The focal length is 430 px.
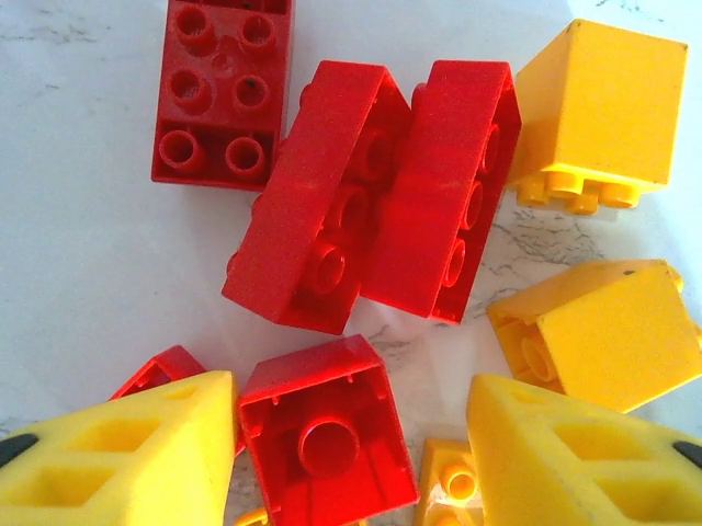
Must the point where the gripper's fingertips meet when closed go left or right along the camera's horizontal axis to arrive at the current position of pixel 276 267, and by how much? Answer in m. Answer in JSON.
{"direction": "left", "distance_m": 0.018}

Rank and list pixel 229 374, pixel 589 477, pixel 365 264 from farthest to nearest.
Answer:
pixel 365 264 > pixel 229 374 > pixel 589 477

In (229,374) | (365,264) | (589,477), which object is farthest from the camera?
(365,264)

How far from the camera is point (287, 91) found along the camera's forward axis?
125 millimetres

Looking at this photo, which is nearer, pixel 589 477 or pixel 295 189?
pixel 589 477

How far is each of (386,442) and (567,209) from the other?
0.093 metres

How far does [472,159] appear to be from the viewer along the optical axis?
10.0cm

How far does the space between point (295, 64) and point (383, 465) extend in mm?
115

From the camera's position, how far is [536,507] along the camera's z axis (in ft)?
0.201

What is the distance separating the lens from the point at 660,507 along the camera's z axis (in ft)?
0.189

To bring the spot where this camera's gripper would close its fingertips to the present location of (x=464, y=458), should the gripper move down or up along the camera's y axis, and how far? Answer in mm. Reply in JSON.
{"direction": "down", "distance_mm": 28}

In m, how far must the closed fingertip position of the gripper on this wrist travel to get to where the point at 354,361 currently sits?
0.007

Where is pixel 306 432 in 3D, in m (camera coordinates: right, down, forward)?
(-0.009, 0.035, 0.088)

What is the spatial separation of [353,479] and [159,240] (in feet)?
0.282

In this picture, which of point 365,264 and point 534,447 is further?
point 365,264

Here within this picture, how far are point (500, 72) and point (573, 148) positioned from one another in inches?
1.05

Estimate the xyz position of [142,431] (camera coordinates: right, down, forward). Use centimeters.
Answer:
(-3.5, 2.9, 7.2)

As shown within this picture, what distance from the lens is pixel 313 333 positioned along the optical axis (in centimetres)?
13.1

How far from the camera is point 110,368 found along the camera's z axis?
0.125m

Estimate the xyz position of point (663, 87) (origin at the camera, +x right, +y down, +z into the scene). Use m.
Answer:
(0.080, -0.045, 0.109)

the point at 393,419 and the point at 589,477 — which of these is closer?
the point at 589,477

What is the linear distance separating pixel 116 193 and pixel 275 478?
92 millimetres

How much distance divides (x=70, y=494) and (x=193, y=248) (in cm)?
7.7

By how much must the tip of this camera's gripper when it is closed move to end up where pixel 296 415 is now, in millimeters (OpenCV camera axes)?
(-13, 4, -2)

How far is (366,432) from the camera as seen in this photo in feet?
0.305

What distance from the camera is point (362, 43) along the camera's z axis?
5.28 inches

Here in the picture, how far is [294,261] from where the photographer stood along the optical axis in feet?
0.318
